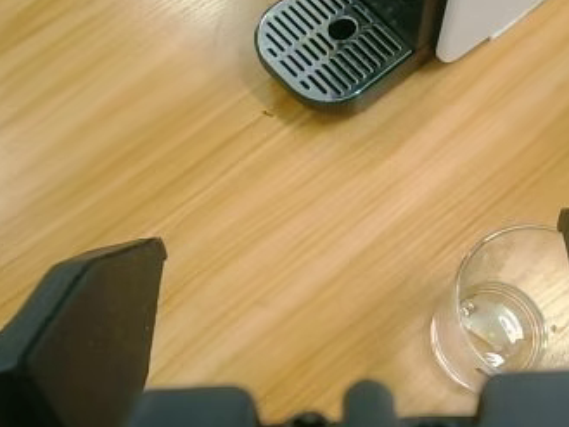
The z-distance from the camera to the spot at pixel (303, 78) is 33 cm.
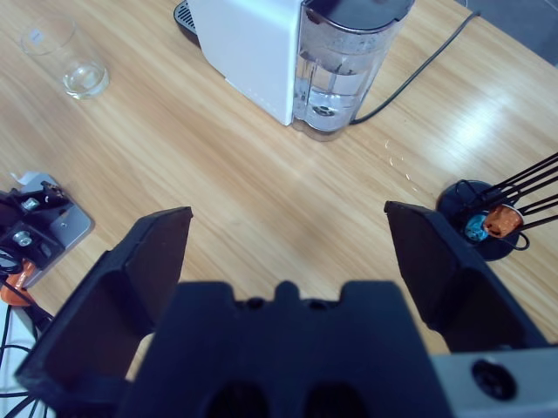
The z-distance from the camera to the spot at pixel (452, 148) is 38 cm.
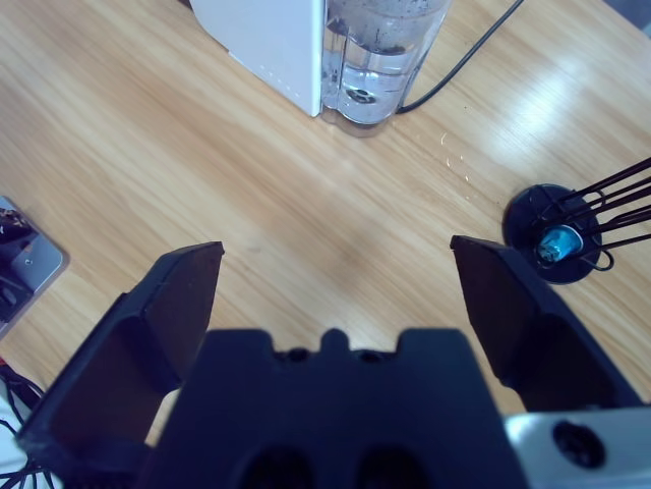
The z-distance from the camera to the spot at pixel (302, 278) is 30 cm.
